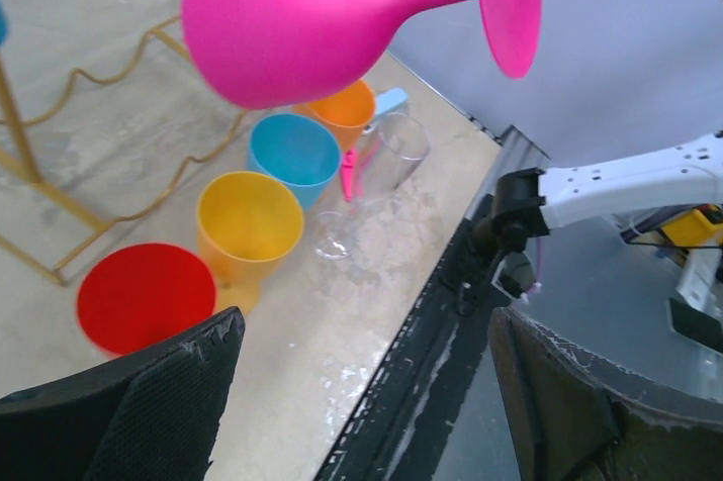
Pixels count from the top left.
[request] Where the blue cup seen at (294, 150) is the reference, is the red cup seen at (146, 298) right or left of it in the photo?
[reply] Left
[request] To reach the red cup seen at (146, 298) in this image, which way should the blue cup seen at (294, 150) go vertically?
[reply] Down
